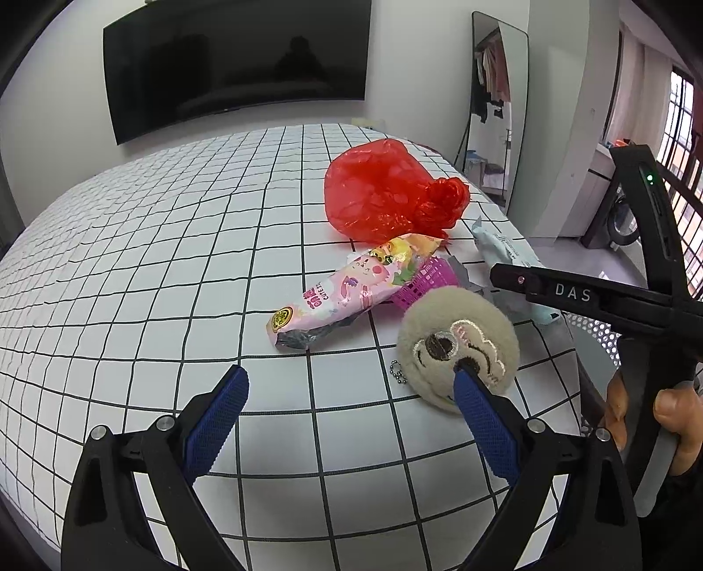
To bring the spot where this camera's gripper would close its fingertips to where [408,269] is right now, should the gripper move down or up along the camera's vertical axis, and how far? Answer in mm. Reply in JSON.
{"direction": "up", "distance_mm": 50}

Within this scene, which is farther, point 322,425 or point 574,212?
point 574,212

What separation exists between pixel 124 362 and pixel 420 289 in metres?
0.226

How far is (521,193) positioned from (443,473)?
1850mm

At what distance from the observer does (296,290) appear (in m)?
0.209

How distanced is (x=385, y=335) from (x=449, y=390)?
67mm

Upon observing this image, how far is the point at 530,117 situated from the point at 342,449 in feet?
6.203

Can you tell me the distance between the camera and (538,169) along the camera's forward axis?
122.7 centimetres

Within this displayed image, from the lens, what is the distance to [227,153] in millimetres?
442

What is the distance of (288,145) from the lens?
0.463 meters

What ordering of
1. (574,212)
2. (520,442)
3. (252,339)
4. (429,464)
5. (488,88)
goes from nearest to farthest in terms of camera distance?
(520,442) < (429,464) < (252,339) < (488,88) < (574,212)

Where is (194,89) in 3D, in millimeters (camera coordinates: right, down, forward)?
(-767, -999, 856)

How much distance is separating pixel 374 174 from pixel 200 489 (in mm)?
256

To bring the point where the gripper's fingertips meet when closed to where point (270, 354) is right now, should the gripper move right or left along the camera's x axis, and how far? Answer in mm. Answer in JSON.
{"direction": "left", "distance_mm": 53}

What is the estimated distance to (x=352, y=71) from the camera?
0.984 m

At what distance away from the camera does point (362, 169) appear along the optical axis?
0.664 feet

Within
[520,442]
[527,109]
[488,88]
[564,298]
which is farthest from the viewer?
[527,109]

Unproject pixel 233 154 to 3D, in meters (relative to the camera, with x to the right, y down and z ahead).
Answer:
(-0.232, -0.271, 0.438)

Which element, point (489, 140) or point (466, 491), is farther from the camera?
point (489, 140)

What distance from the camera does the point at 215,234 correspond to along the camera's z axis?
0.845 ft

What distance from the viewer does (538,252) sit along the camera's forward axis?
59.60 inches

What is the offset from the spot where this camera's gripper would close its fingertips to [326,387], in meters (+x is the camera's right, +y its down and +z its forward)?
(-0.015, 0.022, 0.026)

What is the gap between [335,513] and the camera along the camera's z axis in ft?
0.347

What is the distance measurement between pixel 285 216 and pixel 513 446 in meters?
0.282

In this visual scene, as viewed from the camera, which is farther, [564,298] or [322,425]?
[322,425]

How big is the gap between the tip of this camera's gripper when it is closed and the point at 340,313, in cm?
3.5

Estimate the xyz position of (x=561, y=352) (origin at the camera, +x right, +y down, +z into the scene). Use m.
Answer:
(0.178, 0.050, 0.174)
